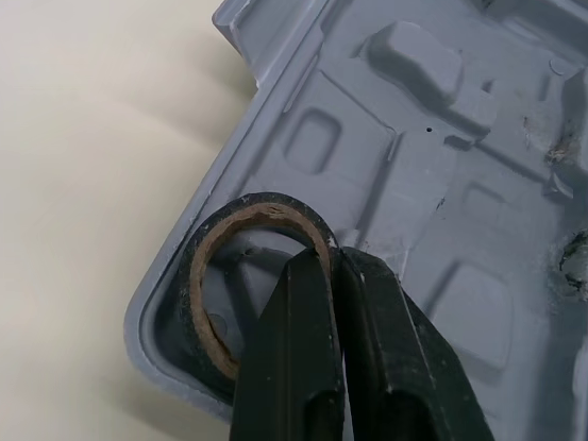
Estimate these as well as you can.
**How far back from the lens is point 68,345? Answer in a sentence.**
Point 68,345 sits 10.5 centimeters from the camera.

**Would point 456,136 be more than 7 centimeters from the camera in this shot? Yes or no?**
Yes

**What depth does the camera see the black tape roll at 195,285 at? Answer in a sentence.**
The estimated depth of the black tape roll at 195,285 from the camera is 8.7 centimeters.

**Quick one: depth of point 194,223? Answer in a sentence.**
Point 194,223 has a depth from the camera of 10.4 centimeters.

